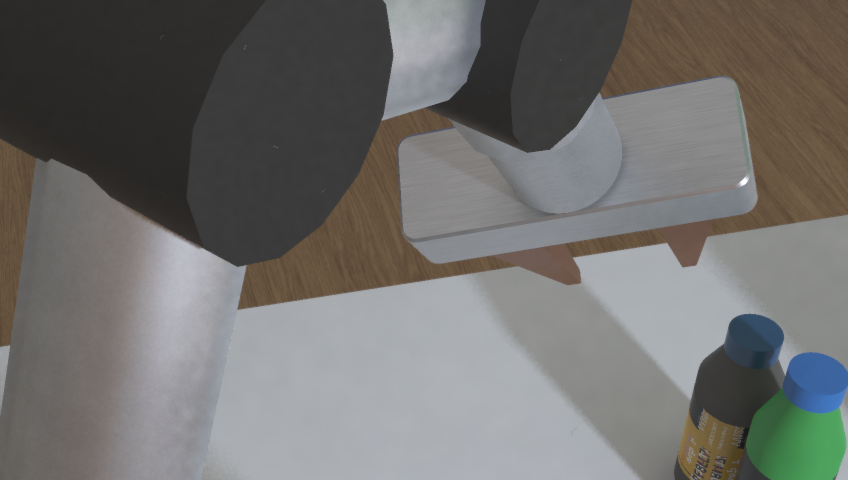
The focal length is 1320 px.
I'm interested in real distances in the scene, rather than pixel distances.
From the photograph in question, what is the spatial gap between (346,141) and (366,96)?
0.039 ft

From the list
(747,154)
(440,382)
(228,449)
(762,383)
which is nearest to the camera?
(747,154)

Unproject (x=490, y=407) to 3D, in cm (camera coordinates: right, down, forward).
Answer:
(4.2, 10.5, 83.0)

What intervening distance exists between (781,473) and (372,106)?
16.90 inches

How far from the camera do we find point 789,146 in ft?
8.835

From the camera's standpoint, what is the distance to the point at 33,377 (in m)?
0.323

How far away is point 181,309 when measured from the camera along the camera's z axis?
31.4 cm

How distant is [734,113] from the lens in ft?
1.709

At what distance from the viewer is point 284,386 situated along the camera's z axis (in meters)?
0.837

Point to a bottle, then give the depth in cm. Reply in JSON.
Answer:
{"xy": [799, 425], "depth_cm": 66.1}

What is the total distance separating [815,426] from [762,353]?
5.9cm

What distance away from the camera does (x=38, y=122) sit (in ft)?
0.966

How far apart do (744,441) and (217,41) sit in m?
0.540

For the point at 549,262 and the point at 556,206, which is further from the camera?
the point at 549,262

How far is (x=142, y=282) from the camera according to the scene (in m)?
0.307

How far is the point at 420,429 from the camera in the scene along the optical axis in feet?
2.669

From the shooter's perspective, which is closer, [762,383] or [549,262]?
[549,262]

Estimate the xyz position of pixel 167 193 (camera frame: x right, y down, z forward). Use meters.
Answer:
(-0.054, -0.010, 0.279)
